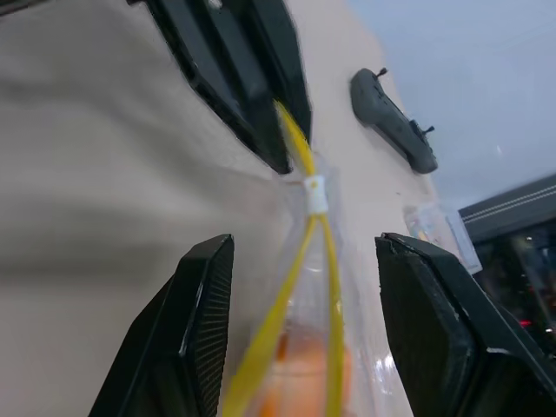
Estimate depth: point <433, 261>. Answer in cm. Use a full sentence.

The range from the camera to point <433, 261> is 7.2 cm.

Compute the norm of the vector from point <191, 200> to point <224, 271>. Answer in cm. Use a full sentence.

In the real scene, point <191, 200> and point <224, 271> are separated by 10.0 cm, point to point.

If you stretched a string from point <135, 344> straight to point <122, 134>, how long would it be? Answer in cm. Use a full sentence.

A straight line from point <135, 344> to point <122, 134> would be 12.8 cm long.

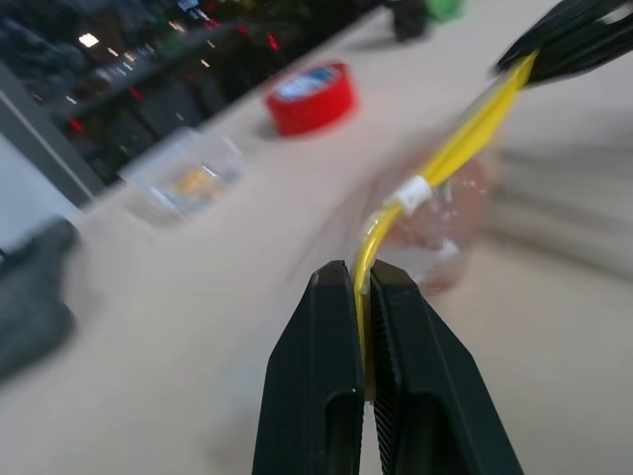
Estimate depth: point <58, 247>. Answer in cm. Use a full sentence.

The range from the camera to point <58, 247> is 39.5 cm.

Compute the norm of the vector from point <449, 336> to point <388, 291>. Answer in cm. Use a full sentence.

In the real scene, point <449, 336> and point <388, 291> are separated by 1.4 cm, point to point.

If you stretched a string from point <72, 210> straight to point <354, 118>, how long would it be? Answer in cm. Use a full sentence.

A straight line from point <72, 210> to point <354, 118> would be 55.6 cm long.

